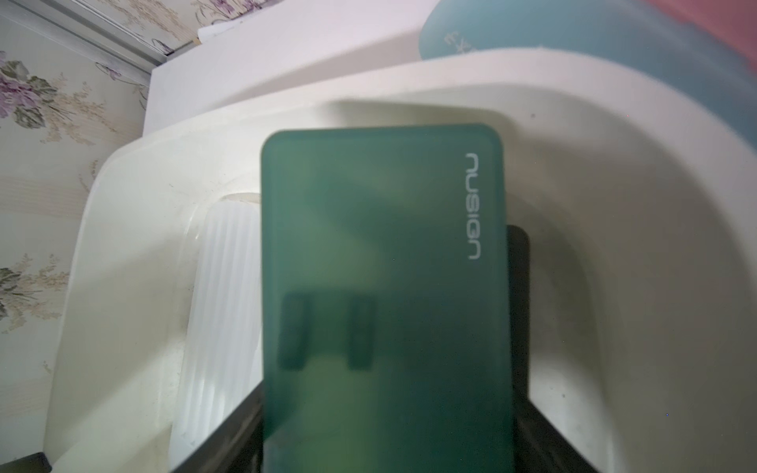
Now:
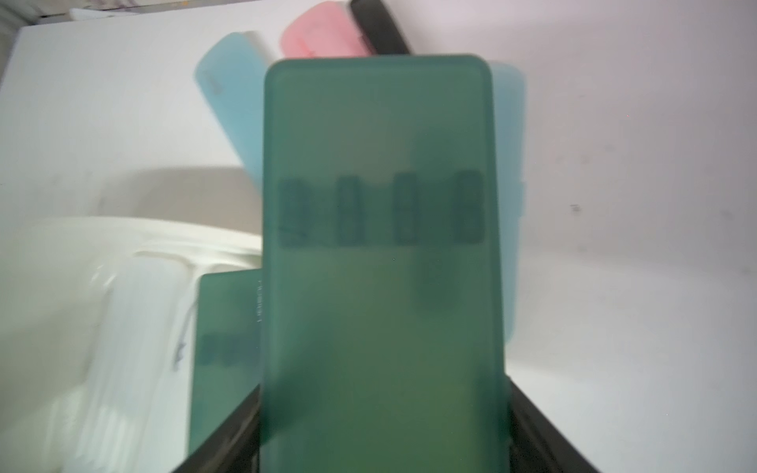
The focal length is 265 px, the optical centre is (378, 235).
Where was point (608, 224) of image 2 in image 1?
out of view
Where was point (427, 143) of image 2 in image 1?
moved
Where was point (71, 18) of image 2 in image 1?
[197, 42]
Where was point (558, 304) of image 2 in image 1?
out of view
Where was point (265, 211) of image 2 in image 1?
moved
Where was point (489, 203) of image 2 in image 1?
moved
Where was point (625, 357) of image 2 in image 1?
out of view
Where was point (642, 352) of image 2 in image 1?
out of view
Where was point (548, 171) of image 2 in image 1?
out of view
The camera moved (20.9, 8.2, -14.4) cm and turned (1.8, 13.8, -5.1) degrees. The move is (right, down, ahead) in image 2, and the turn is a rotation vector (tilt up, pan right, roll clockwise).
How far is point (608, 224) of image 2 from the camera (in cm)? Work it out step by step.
In image 1: out of view, so can't triangulate
Depth ~ 19.7 cm
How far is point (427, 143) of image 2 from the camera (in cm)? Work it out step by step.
In image 1: it moved, so can't triangulate
Depth ~ 7.6 cm
